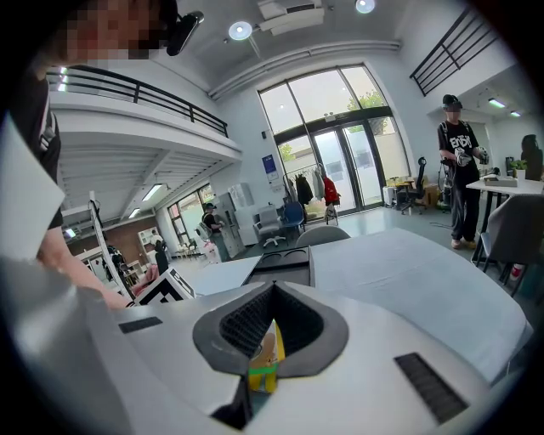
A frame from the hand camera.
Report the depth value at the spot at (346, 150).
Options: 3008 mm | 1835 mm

3008 mm

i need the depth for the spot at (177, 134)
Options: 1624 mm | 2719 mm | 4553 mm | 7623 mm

1624 mm

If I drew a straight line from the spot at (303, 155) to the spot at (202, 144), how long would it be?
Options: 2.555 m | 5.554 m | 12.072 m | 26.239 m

2.555 m

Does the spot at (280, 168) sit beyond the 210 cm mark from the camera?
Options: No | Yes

Yes

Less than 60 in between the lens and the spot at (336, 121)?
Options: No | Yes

No

